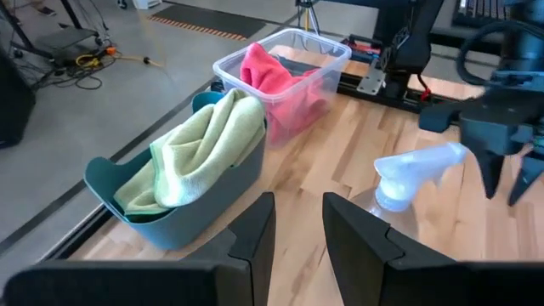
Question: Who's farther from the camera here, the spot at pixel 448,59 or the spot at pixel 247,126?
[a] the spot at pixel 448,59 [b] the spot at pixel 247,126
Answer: [a] the spot at pixel 448,59

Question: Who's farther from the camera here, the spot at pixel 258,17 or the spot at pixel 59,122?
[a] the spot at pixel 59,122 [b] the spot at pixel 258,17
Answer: [b] the spot at pixel 258,17

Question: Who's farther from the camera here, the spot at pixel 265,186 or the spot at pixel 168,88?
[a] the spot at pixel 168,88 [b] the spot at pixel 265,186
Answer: [a] the spot at pixel 168,88

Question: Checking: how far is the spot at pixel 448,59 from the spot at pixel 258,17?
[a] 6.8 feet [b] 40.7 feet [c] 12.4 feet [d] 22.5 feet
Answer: [a] 6.8 feet

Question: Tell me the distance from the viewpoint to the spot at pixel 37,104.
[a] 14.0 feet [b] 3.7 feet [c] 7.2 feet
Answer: [c] 7.2 feet

